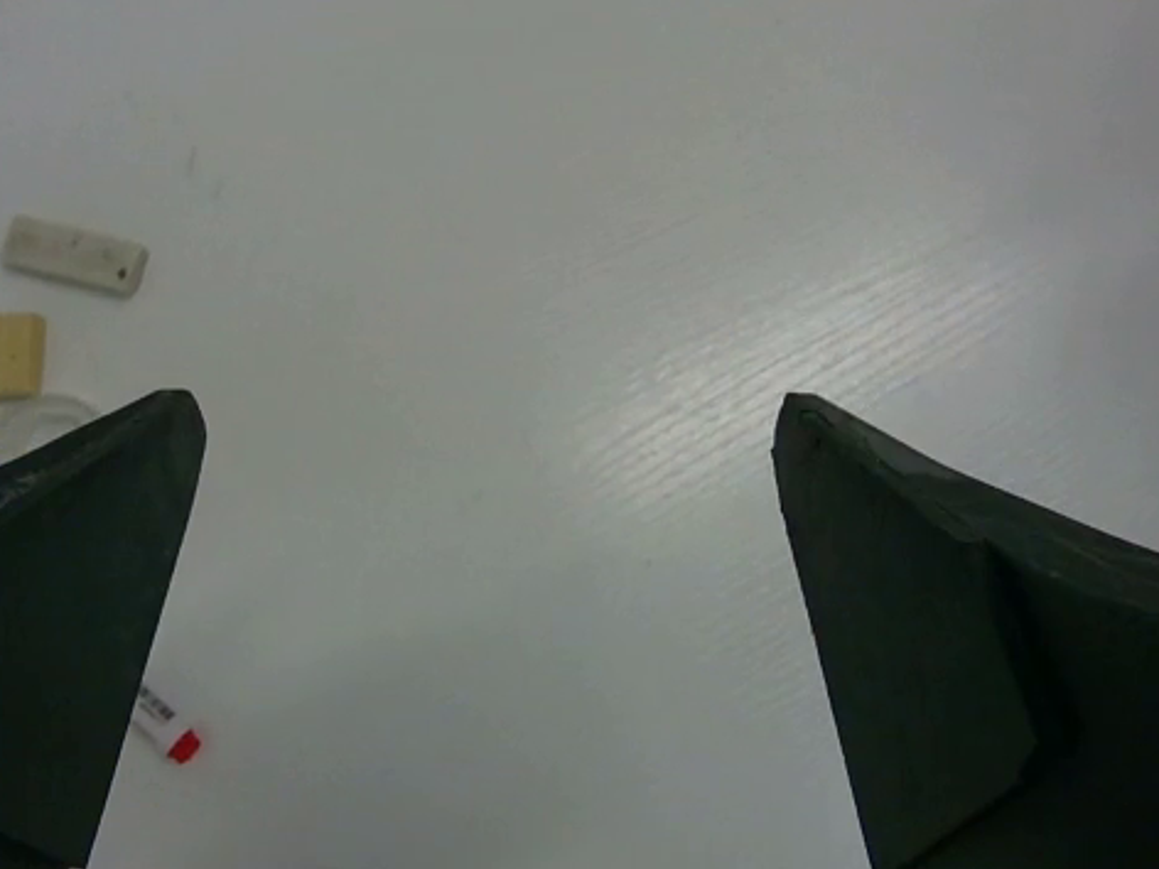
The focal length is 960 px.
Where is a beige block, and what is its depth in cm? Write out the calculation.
Position in the image: (8, 354)
Edge pixels: (9, 315), (9, 398)
Size in the image = 398 − 315 = 83 px
Physical size ≈ 3.2 cm
Depth = focal length × physical size / size in the image = 960 × 3.2 / 83 = 37.0 cm
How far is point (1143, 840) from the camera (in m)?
0.068
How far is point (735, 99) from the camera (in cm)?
40.3
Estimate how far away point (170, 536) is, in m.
0.141
